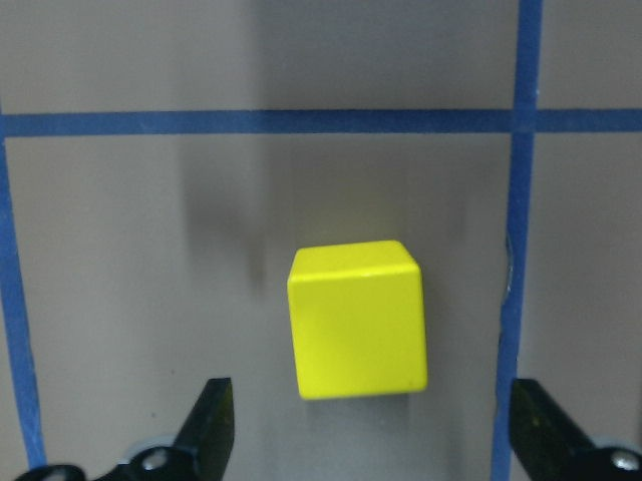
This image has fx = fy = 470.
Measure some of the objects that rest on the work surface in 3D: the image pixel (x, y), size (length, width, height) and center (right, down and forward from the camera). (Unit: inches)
- yellow cube: [357, 316]; [2.0, 1.9, 2.0]; [0.6, 1.1, 7.9] in

